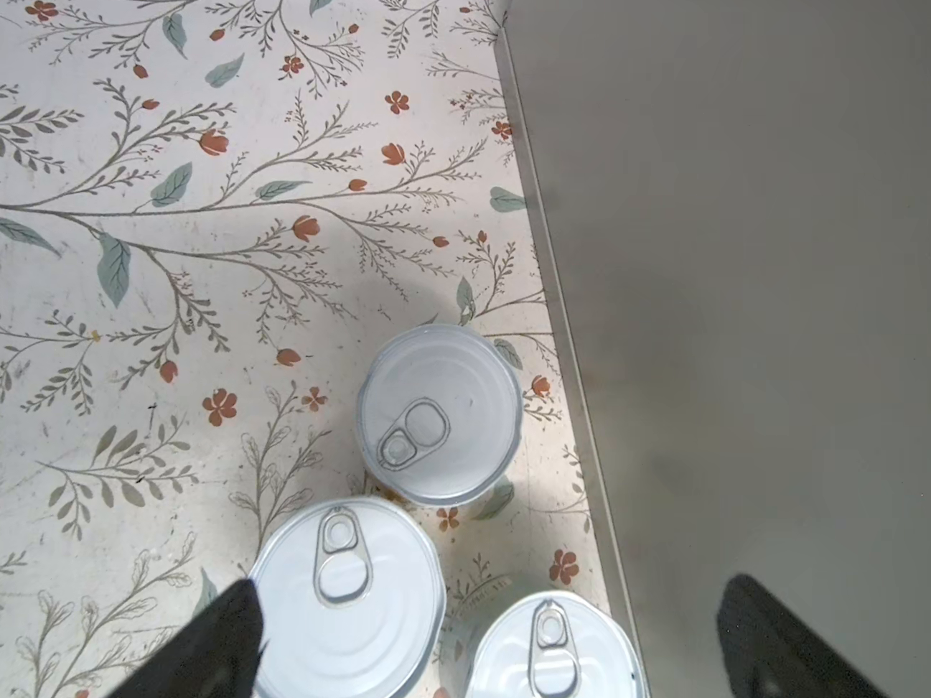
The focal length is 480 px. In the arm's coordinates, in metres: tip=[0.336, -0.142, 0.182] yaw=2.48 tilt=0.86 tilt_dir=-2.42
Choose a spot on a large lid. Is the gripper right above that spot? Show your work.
Large lid: pixel (555, 691)
Spot straight below the gripper: (428, 571)
Error right in the image ≈ 0.052 m
Error up in the image ≈ -0.042 m
Image right, in the arm's axes = (cos(yaw), sin(yaw)) = (cos(2.48), sin(2.48)) = (-0.789, 0.614)
Image up, in the arm's axes = (-sin(yaw), cos(yaw)) = (-0.614, -0.789)
Move = error right · image right + error up · image up = 0.052 · (-0.789, 0.614) + (-0.042) · (-0.614, -0.789) = (-0.015, 0.065) m
Target = tip + move = (0.336, -0.142) + (-0.015, 0.065) = (0.321, -0.077) m
Distance to move = √((-0.015)² + 0.065²) = 0.067 m
Lined up (within 0.02 m)? 0.067 ≥ 0.02, so no
